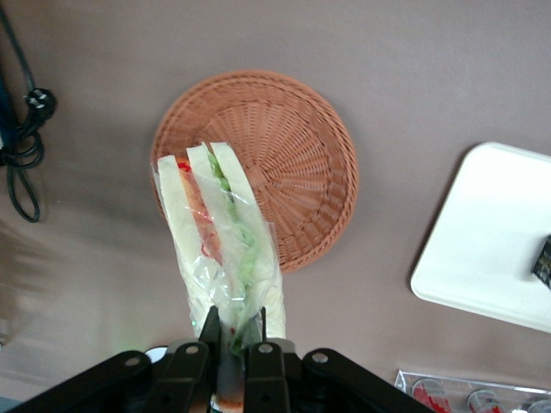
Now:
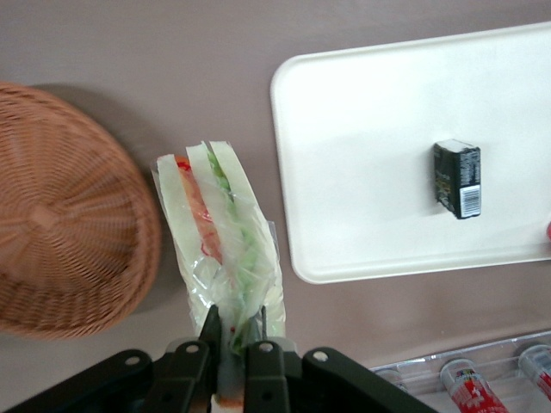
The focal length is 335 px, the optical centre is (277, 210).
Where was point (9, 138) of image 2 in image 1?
[266, 115]
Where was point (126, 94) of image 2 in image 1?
[363, 118]
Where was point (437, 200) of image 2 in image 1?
[533, 272]
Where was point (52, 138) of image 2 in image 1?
[295, 127]
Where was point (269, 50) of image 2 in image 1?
[475, 130]
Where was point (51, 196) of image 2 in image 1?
[270, 165]
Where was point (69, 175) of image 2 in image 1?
[293, 157]
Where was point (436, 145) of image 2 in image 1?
[550, 235]
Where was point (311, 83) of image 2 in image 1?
[491, 162]
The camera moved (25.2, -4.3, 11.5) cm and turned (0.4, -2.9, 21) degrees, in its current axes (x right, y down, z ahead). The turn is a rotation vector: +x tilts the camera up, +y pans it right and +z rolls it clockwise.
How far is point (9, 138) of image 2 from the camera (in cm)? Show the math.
In image 1: (266, 115)
Lens distortion: small
With the camera's turn undone = (266, 115) rotated by (-0.4, 2.9, -21) degrees = (250, 125)
Shift in x = 250 - 9 = 241 px
Pixels from centre = 250 - 277 = -27 px
Depth = (focal length · move right - pixels from centre · move ahead) / shift = (335 · 25.2 - (-27) · 11.5) / 241 = (8442 - (-310.5)) / 241 = 8752.5 / 241 = 36.3 cm
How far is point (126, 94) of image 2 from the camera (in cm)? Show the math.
In image 1: (363, 118)
Lens distortion: small
With the camera's turn undone = (363, 118) rotated by (-0.4, 2.9, -21) degrees = (342, 91)
Shift in x = 342 - 126 = 216 px
Pixels from centre = 342 - 277 = 65 px
Depth = (focal length · move right - pixels from centre · move ahead) / shift = (335 · 25.2 - 65 · 11.5) / 216 = (8442 - 747.5) / 216 = 7694.5 / 216 = 35.6 cm
